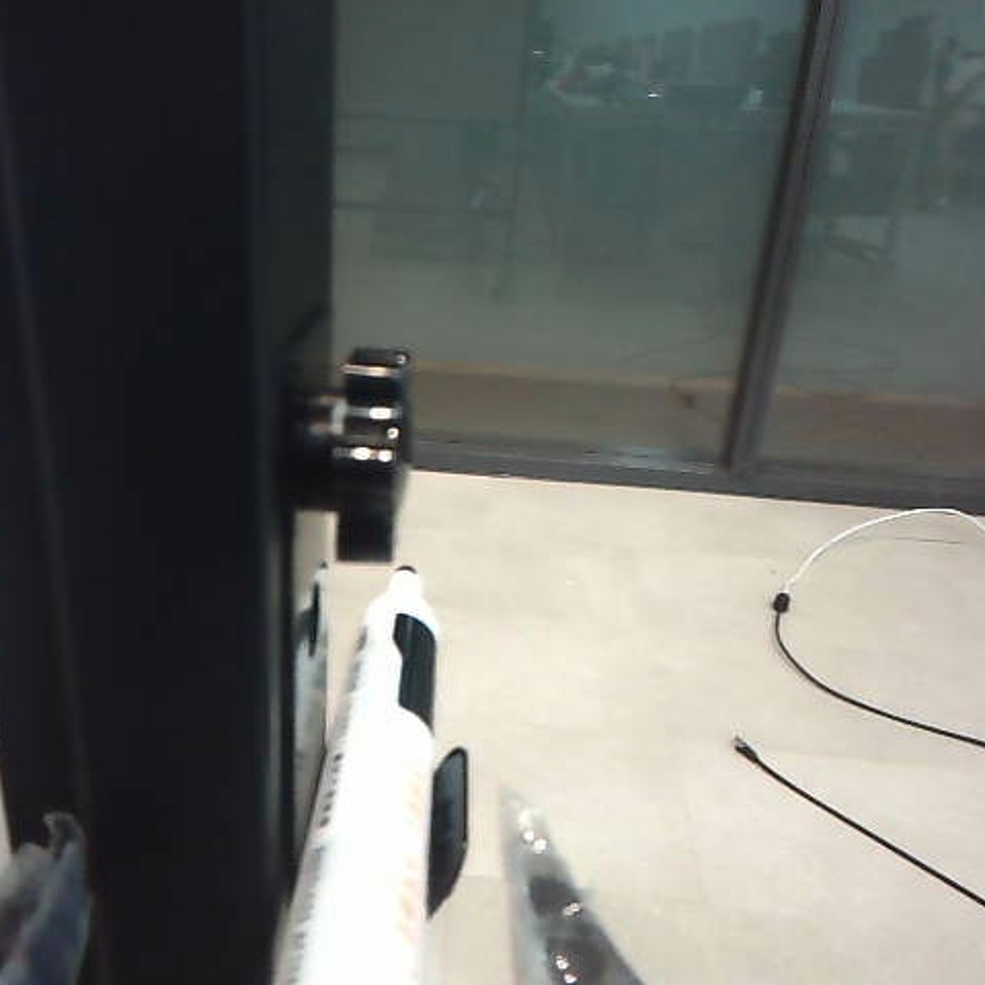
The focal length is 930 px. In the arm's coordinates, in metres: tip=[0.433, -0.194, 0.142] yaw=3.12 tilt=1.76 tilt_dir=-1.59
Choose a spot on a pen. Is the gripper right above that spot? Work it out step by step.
Pen: pixel (374, 823)
Where the gripper would land: (293, 852)
Offset right in the picture ≈ 0.008 m
Offset up in the picture ≈ 0.010 m
Picture right, in the arm's axes = (cos(yaw), sin(yaw)) = (cos(3.12), sin(3.12)) = (-1.000, 0.022)
Picture up, in the arm's axes = (-sin(yaw), cos(yaw)) = (-0.022, -1.000)
Move = offset right × picture right + offset up × picture up = 0.008 × (-1.000, 0.022) + 0.010 × (-0.022, -1.000) = (-0.008, -0.010) m
Target = tip + move = (0.433, -0.194) + (-0.008, -0.010) = (0.425, -0.204) m
Distance to move = √((-0.008)² + (-0.010)²) = 0.013 m
Lined up (within 0.02 m)? 0.013 < 0.02, so yes
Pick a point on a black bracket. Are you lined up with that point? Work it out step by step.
Black bracket: pixel (360, 440)
Where the gripper would land: (293, 852)
Offset right in the picture ≈ 0.005 m
Offset up in the picture ≈ 0.006 m
Picture right, in the arm's axes = (cos(yaw), sin(yaw)) = (cos(3.12), sin(3.12)) = (-1.000, 0.022)
Picture up, in the arm's axes = (-sin(yaw), cos(yaw)) = (-0.022, -1.000)
Move = offset right × picture right + offset up × picture up = 0.005 × (-1.000, 0.022) + 0.006 × (-0.022, -1.000) = (-0.005, -0.006) m
Target = tip + move = (0.433, -0.194) + (-0.005, -0.006) = (0.428, -0.200) m
Distance to move = √((-0.005)² + (-0.006)²) = 0.008 m
Lined up (within 0.02 m)? 0.008 < 0.02, so yes
